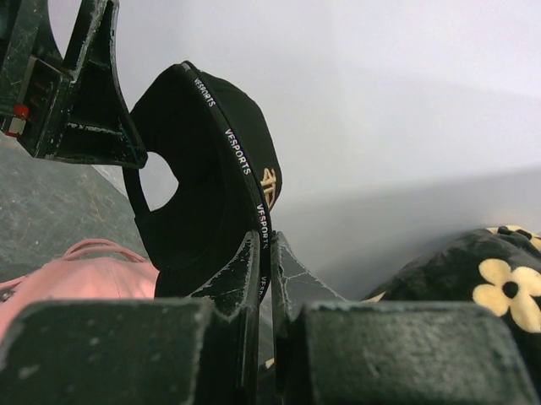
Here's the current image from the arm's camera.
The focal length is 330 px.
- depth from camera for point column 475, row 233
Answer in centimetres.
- 60.2 centimetres.
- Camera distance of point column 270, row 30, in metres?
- 0.555 metres.
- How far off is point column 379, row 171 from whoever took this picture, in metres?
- 0.636 metres.
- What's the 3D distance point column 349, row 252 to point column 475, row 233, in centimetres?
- 24.3 centimetres.
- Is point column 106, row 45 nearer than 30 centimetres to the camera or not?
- Yes.
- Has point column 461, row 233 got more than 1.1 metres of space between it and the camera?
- No.
